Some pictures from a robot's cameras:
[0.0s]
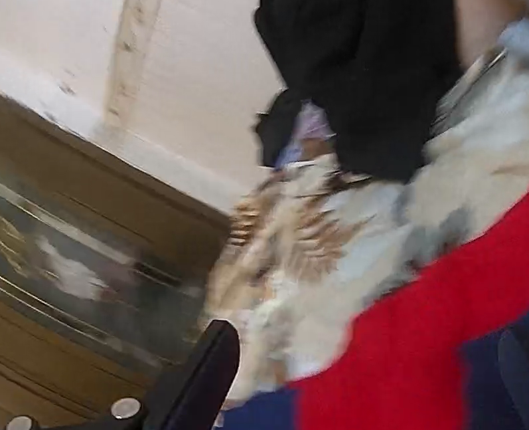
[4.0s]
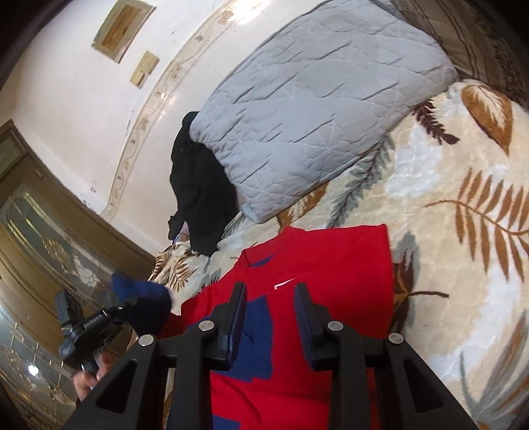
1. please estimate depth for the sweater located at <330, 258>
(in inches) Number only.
9.7
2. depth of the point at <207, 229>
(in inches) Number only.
23.3
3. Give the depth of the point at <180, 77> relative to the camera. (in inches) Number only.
23.1
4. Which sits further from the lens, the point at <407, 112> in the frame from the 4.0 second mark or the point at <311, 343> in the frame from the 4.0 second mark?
point at <407, 112> in the frame from the 4.0 second mark
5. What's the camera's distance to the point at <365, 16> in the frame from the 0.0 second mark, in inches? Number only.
16.2
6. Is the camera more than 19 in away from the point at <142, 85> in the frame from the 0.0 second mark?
yep
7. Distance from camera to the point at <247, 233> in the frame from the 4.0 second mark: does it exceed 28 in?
nope
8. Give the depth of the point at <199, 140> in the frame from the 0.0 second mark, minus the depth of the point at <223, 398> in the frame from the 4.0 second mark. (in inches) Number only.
42.0
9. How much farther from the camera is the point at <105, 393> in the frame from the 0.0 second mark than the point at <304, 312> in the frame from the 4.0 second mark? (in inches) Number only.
37.8
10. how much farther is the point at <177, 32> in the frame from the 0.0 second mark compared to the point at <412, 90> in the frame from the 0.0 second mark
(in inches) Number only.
20.6
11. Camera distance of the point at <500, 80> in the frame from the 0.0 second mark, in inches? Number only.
12.8
